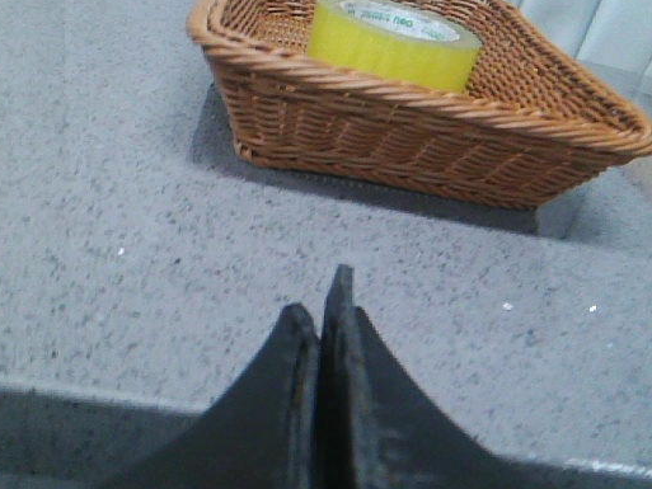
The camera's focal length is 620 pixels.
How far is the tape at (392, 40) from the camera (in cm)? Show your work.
True span ~ 10.5 cm
Opposite edges: (313, 20), (475, 61)
Apparent span = sqrt((475 - 313)**2 + (61 - 20)**2) = 167 px
Distance from the camera = focal length * true span / apparent span = 620 * 10.5 / 167 = 39.0 cm
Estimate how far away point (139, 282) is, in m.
0.224
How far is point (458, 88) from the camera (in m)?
0.399
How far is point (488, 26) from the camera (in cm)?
53.8
